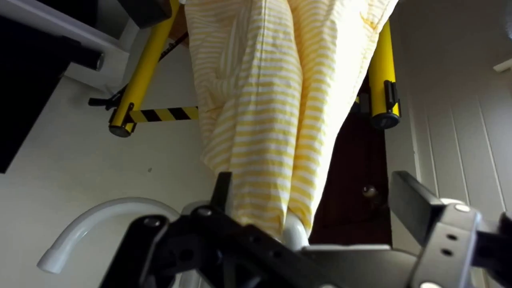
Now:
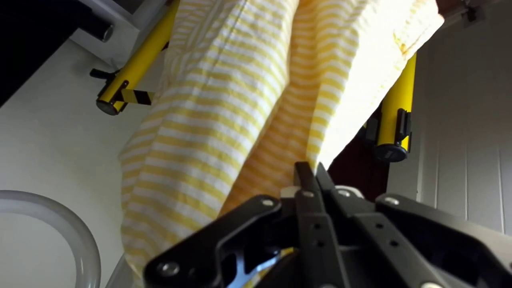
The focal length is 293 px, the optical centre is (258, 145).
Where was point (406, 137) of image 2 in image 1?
[396, 104]
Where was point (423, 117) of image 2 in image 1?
[407, 83]
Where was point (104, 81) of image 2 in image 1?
[103, 107]
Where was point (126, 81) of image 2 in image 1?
[131, 103]
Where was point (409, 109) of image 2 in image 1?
[393, 80]
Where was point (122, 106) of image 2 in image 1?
[132, 127]
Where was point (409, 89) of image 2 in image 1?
[390, 61]
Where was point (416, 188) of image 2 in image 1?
[413, 149]
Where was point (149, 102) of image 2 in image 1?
[158, 119]
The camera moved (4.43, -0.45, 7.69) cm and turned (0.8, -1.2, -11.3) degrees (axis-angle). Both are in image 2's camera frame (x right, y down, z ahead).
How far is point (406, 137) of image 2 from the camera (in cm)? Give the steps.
In image 1: (396, 104)
Lens distortion: small
With the camera's turn undone = (396, 104) rotated by (-0.8, 1.2, 11.3) degrees = (408, 136)
Parallax in x = 408 − 406 = 2 px, too small to triangulate
Depth ≈ 64.3 cm
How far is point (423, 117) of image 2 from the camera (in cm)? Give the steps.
In image 1: (407, 83)
Lens distortion: small
With the camera's turn undone = (407, 83) rotated by (-0.8, 1.2, 11.3) degrees = (423, 118)
Parallax in y = 118 − 117 = 1 px, too small to triangulate
Depth ≈ 118.8 cm
